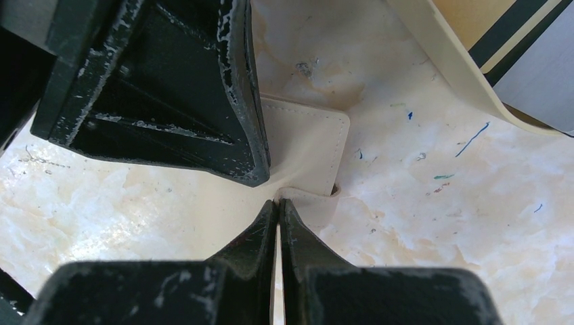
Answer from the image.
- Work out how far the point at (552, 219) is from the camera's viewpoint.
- 18.1 cm or so.
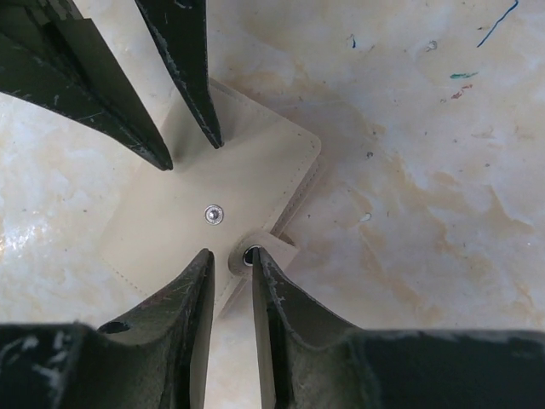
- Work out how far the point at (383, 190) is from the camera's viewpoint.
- 18.4 cm or so.
